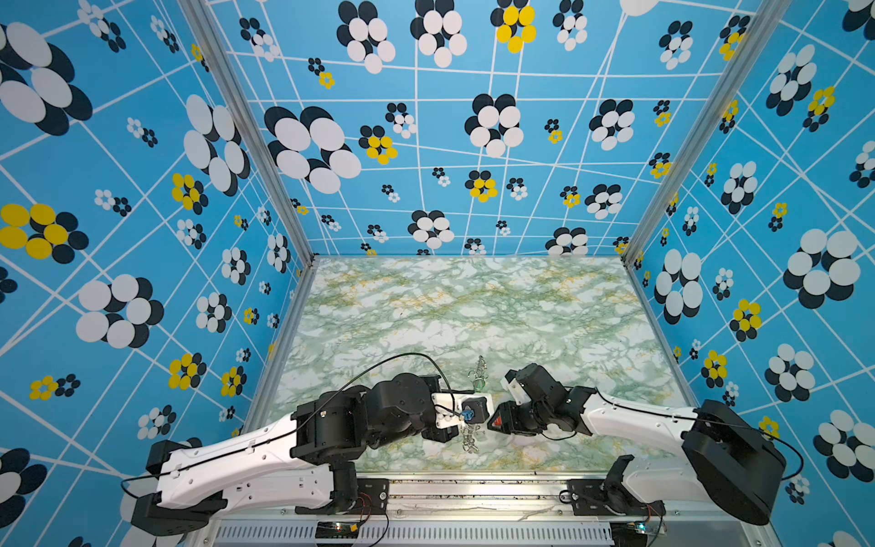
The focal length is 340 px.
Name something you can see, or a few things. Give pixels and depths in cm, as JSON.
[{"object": "aluminium base rail", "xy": [444, 510], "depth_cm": 73.7}]
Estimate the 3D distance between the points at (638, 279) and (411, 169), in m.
0.885
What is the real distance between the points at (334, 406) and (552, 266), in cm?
94.7
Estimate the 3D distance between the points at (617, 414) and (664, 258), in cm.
71.9
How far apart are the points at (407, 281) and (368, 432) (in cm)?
75.5
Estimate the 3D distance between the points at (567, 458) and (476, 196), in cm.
78.2
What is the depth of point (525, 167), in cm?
99.6
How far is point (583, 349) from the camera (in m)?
0.988
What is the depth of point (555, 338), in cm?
101.4
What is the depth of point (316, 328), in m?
1.040
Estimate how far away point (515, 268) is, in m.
1.192
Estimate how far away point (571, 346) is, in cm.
99.5
